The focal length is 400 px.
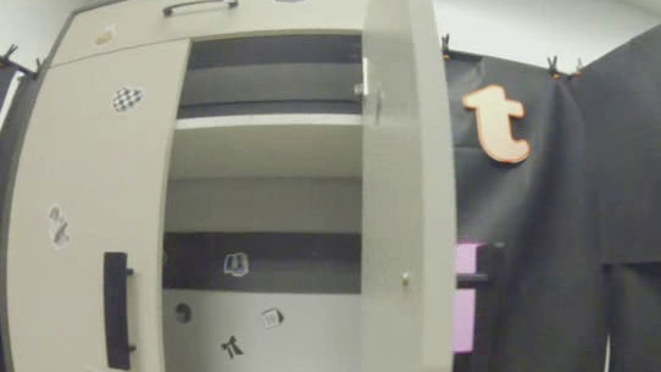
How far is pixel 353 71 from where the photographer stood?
15.09 inches

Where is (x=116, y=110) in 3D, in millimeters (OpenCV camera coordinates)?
(-169, -79, 278)

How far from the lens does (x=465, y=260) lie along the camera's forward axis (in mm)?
539

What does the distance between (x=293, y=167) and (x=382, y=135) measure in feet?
0.739

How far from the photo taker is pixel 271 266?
41.7 centimetres

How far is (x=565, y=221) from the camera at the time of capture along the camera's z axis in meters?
0.553

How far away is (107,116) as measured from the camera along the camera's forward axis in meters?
0.276

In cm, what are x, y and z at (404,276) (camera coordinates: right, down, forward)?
(2.4, 3.3, 12.1)

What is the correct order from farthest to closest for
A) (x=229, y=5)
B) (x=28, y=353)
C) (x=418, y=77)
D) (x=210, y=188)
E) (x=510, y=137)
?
(x=510, y=137), (x=210, y=188), (x=229, y=5), (x=28, y=353), (x=418, y=77)

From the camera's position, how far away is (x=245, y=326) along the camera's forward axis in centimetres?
39.9

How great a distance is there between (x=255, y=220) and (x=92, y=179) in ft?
0.675

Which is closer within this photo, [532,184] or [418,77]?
[418,77]

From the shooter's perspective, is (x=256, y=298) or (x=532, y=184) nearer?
(x=256, y=298)

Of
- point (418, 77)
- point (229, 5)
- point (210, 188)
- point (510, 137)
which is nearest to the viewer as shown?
point (418, 77)

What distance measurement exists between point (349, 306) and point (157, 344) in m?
0.230

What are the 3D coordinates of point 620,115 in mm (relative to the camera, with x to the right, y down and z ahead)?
(472, -171, 516)

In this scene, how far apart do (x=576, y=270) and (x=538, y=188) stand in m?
0.162

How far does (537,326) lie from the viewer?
50.6 cm

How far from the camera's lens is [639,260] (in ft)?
1.448

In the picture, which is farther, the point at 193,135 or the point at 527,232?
the point at 527,232

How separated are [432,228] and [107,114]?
0.931 ft

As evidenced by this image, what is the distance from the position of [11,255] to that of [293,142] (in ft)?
0.870

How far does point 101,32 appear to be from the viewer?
31.0 cm
